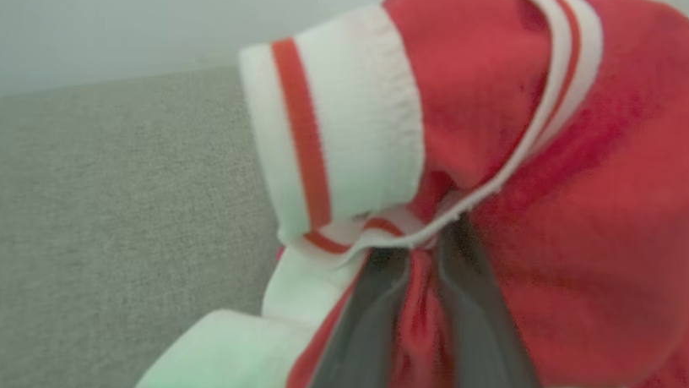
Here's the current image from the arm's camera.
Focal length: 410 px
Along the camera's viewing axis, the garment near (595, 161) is 8.4 cm out.
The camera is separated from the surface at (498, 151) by 8.2 cm.
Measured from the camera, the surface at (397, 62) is 7.4 cm away.
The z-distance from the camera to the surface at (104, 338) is 14.6 cm.
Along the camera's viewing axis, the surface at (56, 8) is 38.6 cm out.
